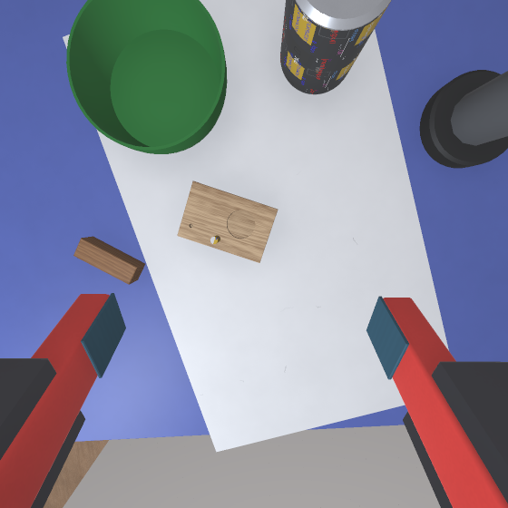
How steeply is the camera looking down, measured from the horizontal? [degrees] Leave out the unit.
81
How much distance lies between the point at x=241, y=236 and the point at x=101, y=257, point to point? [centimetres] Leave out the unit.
16
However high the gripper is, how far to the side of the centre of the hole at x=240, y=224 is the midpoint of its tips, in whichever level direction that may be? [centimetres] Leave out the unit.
3
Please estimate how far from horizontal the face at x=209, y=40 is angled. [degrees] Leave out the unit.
77
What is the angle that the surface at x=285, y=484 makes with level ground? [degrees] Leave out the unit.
90
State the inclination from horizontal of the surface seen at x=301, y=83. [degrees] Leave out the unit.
90
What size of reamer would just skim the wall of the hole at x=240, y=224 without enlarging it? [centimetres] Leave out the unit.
3
